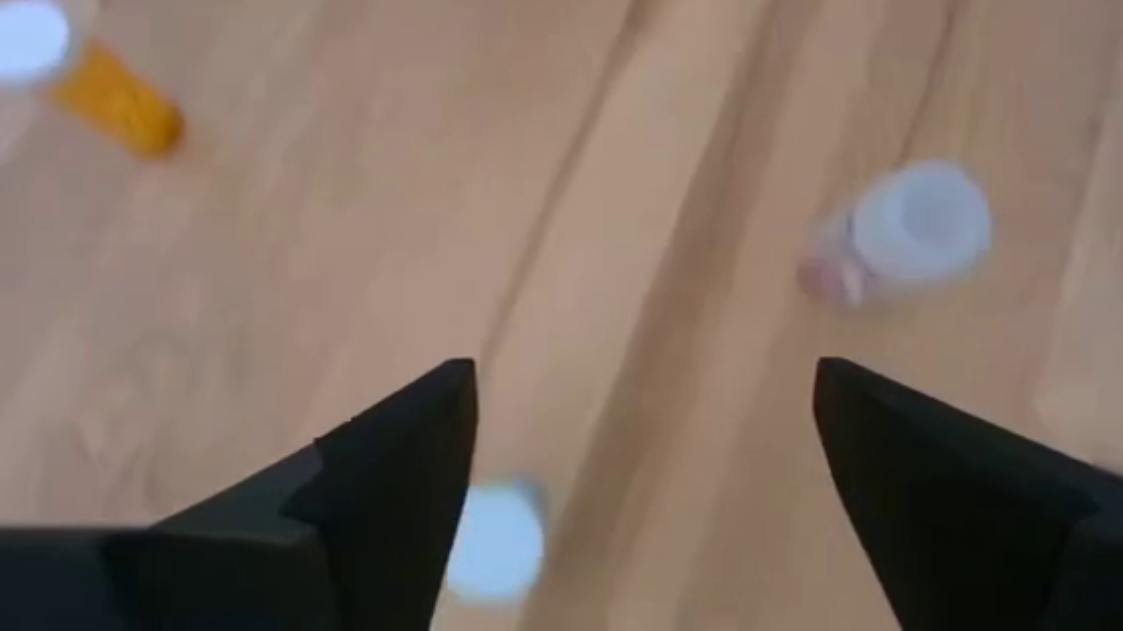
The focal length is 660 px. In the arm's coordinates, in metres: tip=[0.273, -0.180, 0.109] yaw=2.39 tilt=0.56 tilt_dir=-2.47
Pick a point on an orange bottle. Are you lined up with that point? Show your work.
Orange bottle: pixel (81, 77)
Spot straight below the gripper: (583, 399)
Error right in the image ≈ -0.153 m
Error up in the image ≈ 0.093 m
Image right, in the arm's axes = (cos(yaw), sin(yaw)) = (cos(2.39), sin(2.39)) = (-0.731, 0.683)
Image up, in the arm's axes = (-sin(yaw), cos(yaw)) = (-0.683, -0.731)
Move = error right * image right + error up * image up = -0.153 * (-0.731, 0.683) + 0.093 * (-0.683, -0.731) = (0.048, -0.172) m
New position = tip + move = (0.273, -0.180) + (0.048, -0.172) = (0.321, -0.352) m
Distance to move = sqrt(0.048^2 + (-0.172)^2) = 0.179 m
Lined up (within 0.02 m)? 0.179 >= 0.02, so no
